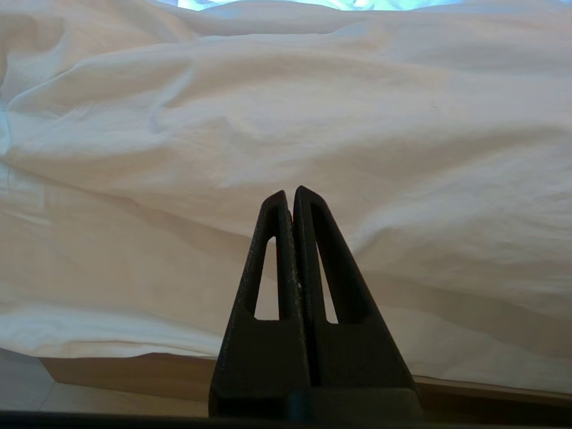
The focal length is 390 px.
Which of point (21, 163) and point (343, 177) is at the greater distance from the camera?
Point (21, 163).

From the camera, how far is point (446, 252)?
30.8 cm.

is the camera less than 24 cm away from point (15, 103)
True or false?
False.

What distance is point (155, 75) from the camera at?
33.5 cm.

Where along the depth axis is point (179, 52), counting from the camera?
34.5 cm.

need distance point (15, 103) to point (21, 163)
5.7 cm.

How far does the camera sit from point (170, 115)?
32.9 cm.

